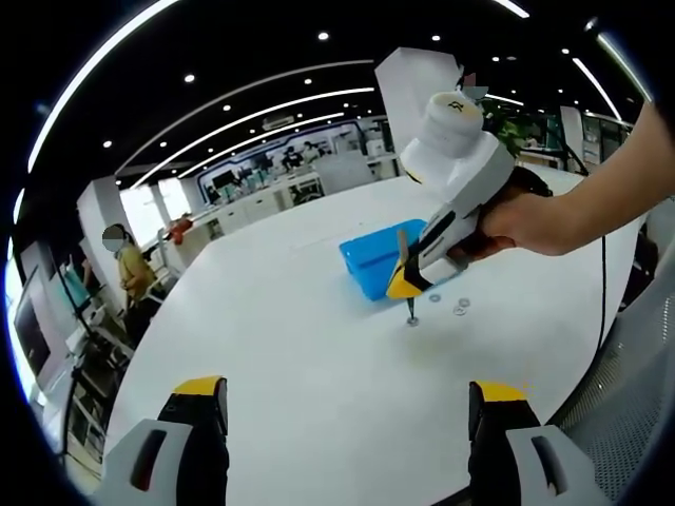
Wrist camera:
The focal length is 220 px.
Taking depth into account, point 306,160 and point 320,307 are 536.4 cm apart.
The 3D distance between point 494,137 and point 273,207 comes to 270.1 cm.
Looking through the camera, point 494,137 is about 10.3 cm away.
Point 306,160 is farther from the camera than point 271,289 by 438.0 cm.
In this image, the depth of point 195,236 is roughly 258.4 cm.
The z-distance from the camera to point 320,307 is 34.4 cm.
